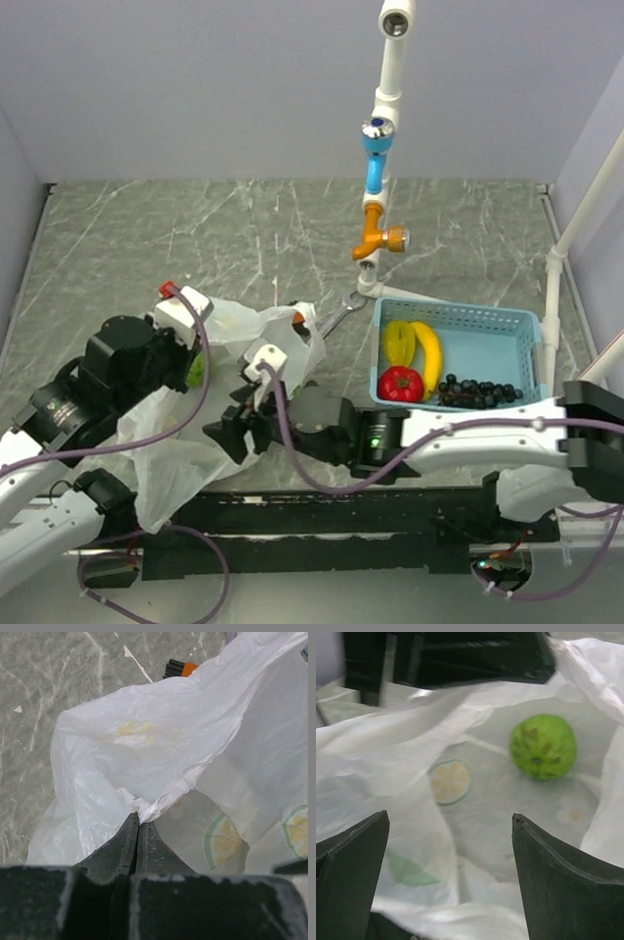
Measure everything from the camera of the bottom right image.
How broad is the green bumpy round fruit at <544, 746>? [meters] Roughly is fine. 0.07 meters, roughly.
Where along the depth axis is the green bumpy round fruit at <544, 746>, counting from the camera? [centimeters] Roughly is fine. Estimated at 28 centimeters.
